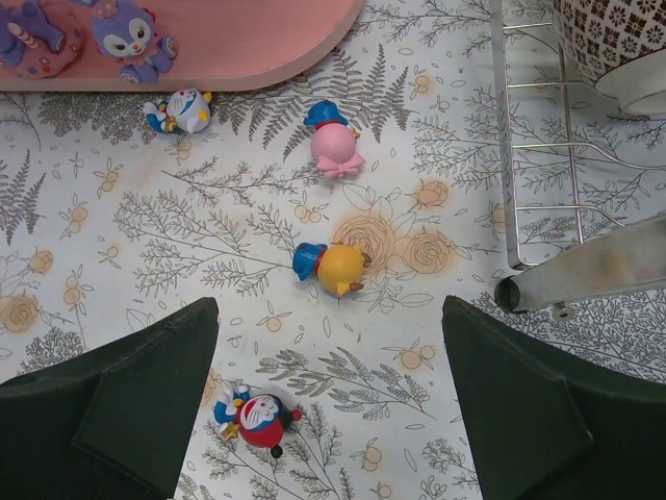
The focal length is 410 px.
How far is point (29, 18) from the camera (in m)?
0.268
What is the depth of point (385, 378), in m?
0.248
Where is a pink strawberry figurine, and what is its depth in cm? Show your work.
Position in the image: (334, 141)
Edges: (322, 101), (343, 176)
Apparent span = √((343 - 322)² + (176 - 101)²) = 78 px
Real span ≈ 5.2 cm
Depth = focal length · real span / apparent span = 410 · 5.2 / 78 = 27.3 cm
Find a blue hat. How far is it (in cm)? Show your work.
Position in the image: (306, 255)
Edges: (295, 252), (317, 264)
Apparent span = √((317 - 295)² + (264 - 252)²) = 25 px
Real span ≈ 1.5 cm
Depth = focal length · real span / apparent span = 410 · 1.5 / 25 = 24.6 cm
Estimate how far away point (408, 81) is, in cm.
28.6
